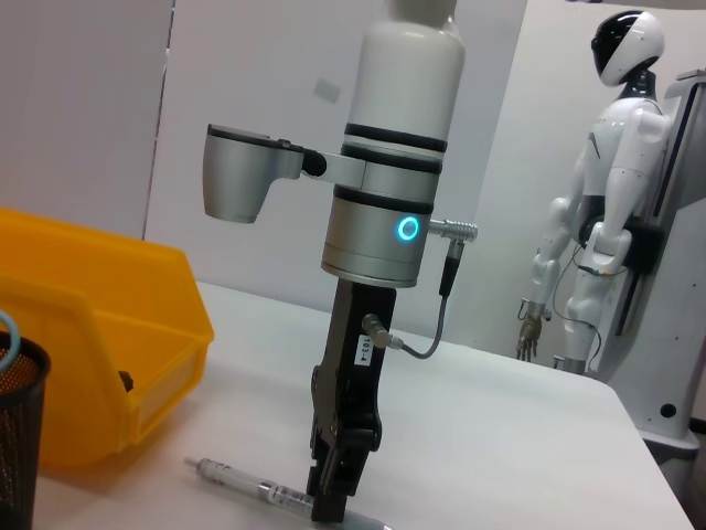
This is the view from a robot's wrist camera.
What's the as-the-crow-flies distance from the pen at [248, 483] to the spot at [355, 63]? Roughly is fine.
It comes to 52 cm.
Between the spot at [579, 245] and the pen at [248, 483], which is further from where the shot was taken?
the spot at [579, 245]
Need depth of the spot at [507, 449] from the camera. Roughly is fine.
Looks like 57 cm.
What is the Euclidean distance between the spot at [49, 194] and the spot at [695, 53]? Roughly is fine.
Looks like 221 cm.
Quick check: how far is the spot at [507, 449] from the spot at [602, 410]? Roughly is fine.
Close to 18 cm.
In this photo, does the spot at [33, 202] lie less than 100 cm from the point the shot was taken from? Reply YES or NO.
YES
